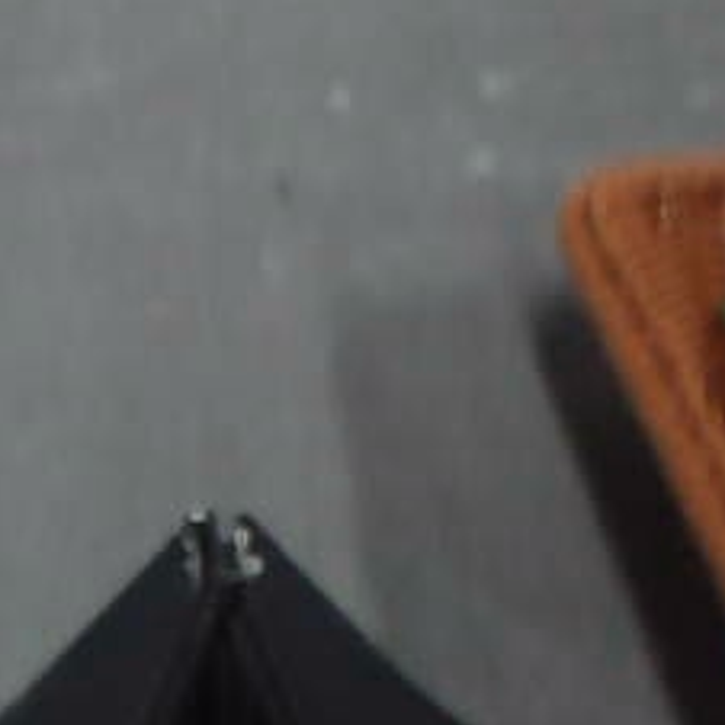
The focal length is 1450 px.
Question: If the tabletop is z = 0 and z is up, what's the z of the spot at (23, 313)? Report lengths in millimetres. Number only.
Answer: 0

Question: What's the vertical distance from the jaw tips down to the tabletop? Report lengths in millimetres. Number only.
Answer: 159

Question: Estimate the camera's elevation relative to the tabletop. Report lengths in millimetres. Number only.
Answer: 250

